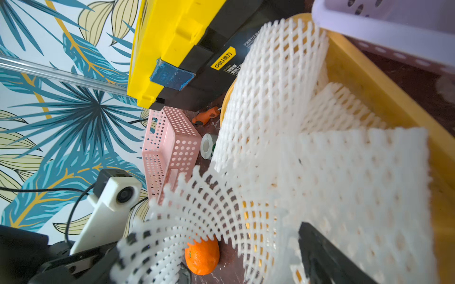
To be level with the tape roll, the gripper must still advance 248 mm.
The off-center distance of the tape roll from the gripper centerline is 34 mm left.
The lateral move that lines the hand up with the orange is 40 mm left.
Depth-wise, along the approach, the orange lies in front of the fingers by 114 mm.
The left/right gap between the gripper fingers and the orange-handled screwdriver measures 53 mm left.
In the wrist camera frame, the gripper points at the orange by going down.
